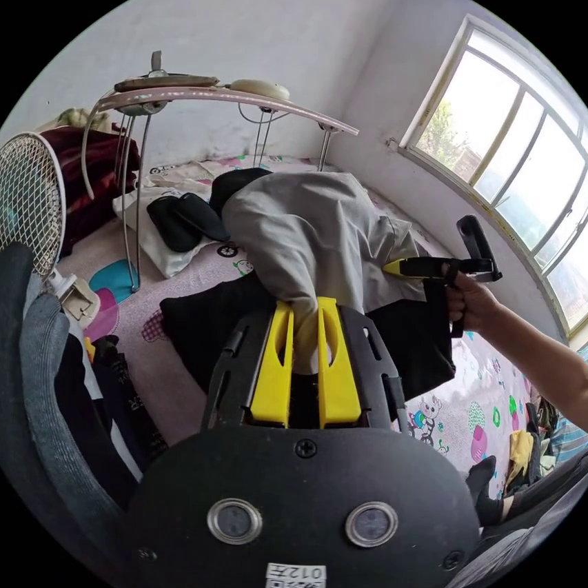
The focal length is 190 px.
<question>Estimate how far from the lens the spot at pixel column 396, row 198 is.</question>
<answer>162.0 centimetres, roughly.</answer>
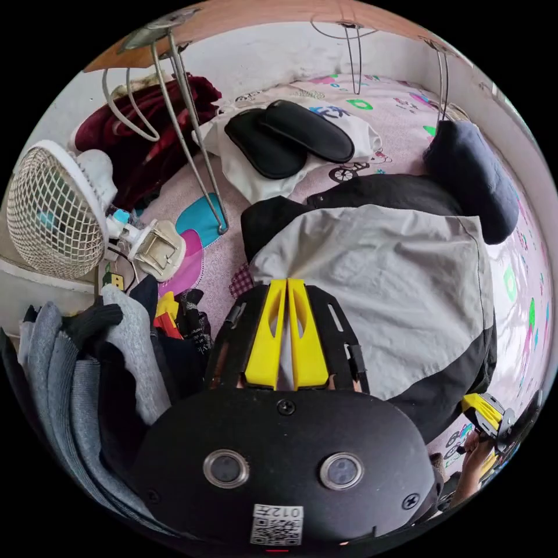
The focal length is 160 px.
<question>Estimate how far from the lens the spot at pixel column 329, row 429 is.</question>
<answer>4.0 centimetres, roughly.</answer>
